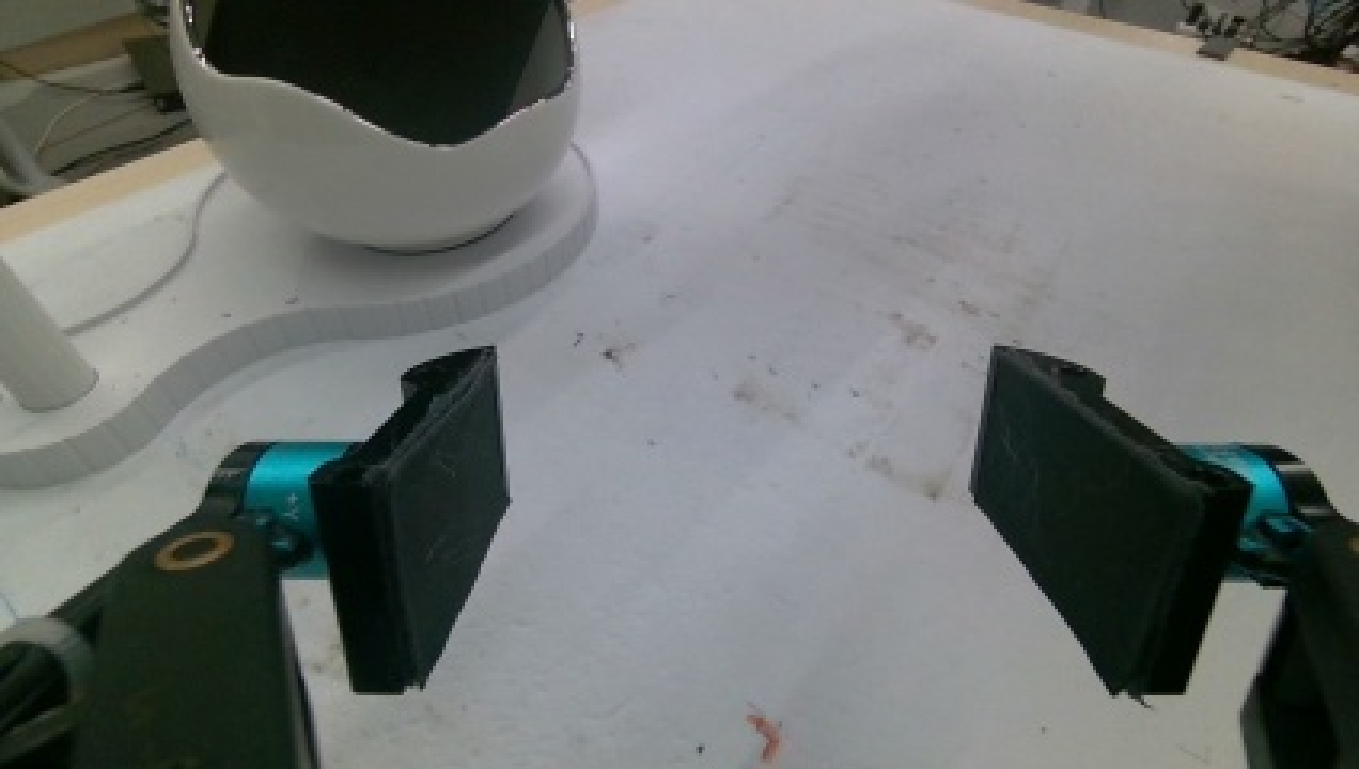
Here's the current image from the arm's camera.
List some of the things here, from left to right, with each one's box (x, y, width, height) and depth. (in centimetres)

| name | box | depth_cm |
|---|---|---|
| white cylindrical post | [0, 260, 96, 150] | 20.4 |
| white wavy base | [0, 151, 596, 336] | 25.5 |
| white bowl | [170, 0, 410, 250] | 21.2 |

